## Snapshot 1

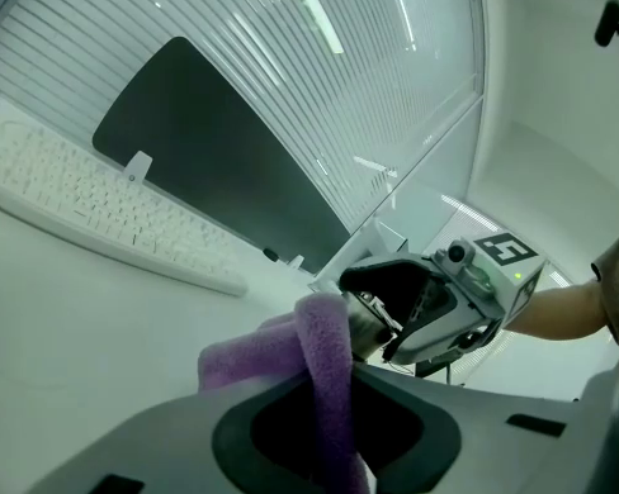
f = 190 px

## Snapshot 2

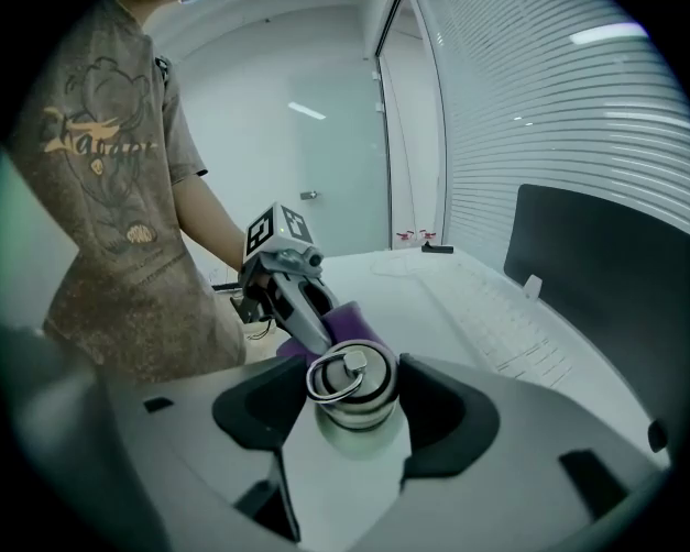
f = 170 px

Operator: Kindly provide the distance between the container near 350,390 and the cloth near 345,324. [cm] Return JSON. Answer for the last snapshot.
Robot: {"estimate_cm": 8.4}
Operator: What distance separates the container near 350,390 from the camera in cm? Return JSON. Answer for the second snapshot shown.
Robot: {"estimate_cm": 7.6}
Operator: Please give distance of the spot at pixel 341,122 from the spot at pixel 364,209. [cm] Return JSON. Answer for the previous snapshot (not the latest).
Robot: {"estimate_cm": 40.0}
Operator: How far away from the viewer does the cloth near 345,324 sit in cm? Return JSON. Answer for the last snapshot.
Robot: {"estimate_cm": 15.9}
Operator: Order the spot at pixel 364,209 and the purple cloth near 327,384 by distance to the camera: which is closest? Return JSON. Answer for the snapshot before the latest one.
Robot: {"estimate": "purple cloth near 327,384"}
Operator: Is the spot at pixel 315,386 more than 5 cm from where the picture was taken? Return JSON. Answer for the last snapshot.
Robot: {"estimate": true}
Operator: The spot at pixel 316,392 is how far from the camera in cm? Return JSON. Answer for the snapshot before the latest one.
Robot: {"estimate_cm": 7.3}
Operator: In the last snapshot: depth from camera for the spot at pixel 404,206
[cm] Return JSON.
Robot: {"estimate_cm": 168.0}
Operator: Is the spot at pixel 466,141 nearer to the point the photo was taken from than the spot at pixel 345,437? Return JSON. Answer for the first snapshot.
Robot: {"estimate": false}
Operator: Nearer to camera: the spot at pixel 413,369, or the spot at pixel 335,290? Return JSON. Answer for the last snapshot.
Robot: {"estimate": "spot at pixel 413,369"}
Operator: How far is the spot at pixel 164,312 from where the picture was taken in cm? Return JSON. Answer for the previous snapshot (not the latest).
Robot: {"estimate_cm": 15.2}
